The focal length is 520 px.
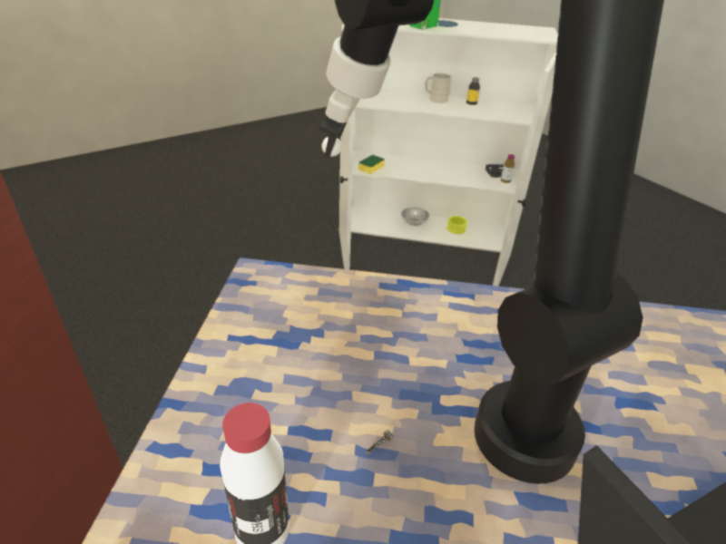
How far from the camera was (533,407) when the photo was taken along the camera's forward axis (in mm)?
431

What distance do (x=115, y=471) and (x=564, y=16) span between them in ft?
3.735

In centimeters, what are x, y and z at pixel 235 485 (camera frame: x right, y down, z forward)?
(-8.4, 14.1, 34.5)

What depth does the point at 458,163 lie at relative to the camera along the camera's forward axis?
8.078 feet

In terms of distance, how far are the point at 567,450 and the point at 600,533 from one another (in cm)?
17.1

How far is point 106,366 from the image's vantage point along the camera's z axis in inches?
70.38

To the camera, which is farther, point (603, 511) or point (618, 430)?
point (618, 430)

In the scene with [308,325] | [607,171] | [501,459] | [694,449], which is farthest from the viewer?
[308,325]

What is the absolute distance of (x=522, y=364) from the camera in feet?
1.330

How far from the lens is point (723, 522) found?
0.426 meters

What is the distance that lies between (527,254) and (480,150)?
52.7 centimetres

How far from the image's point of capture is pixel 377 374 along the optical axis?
554 mm

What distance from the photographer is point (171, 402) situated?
1.688 ft

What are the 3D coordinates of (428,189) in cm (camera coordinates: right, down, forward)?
(32.5, -40.5, 258.6)

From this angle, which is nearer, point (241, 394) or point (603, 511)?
point (603, 511)

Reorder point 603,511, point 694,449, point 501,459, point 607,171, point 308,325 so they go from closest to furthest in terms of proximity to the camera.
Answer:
point 603,511 < point 607,171 < point 501,459 < point 694,449 < point 308,325

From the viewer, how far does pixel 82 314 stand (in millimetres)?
1991

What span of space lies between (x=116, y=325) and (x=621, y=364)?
1824 millimetres

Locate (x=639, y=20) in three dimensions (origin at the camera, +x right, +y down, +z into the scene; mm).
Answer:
(151, -137, 286)

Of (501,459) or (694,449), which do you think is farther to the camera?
(694,449)

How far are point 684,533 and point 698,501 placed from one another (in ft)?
0.121

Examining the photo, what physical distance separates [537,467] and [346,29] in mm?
464

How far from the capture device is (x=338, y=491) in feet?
1.465
